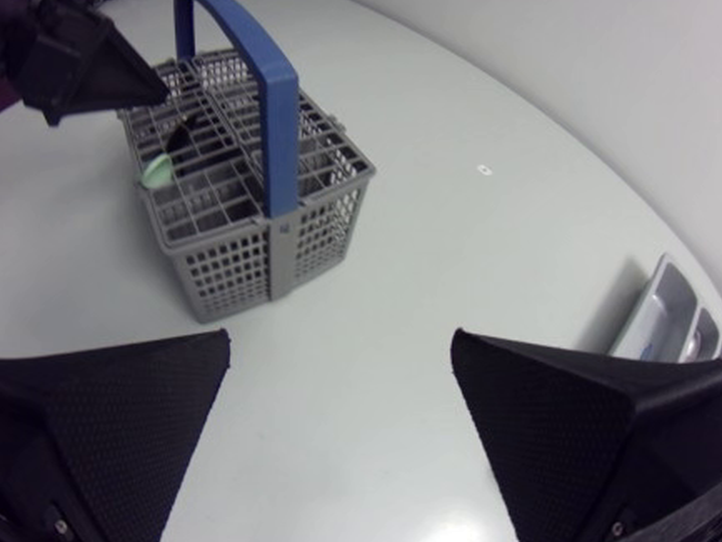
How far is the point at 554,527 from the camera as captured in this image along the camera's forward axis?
0.196ft

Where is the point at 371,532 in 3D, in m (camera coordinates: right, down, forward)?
(0.009, 0.195, 0.232)

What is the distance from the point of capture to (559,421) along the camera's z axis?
0.064 meters

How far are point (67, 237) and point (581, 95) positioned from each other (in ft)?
2.533

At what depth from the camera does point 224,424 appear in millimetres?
256

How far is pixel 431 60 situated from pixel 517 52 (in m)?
0.166

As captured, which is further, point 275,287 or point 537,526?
point 275,287

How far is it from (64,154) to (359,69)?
0.456m

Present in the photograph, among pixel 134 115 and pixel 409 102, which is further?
pixel 409 102

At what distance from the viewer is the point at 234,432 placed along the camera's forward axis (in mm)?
254

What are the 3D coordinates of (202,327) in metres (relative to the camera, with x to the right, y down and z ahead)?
(-0.130, 0.048, 0.291)

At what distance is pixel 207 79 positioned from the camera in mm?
276

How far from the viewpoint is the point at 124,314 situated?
28.0 centimetres

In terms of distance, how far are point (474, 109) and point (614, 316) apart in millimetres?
371

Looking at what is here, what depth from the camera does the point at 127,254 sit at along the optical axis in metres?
0.309

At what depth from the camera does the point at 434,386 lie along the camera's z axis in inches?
11.95

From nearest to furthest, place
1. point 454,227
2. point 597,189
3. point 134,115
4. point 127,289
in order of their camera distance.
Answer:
point 134,115 < point 127,289 < point 454,227 < point 597,189

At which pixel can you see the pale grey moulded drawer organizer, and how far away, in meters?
[661,322], 0.386 meters
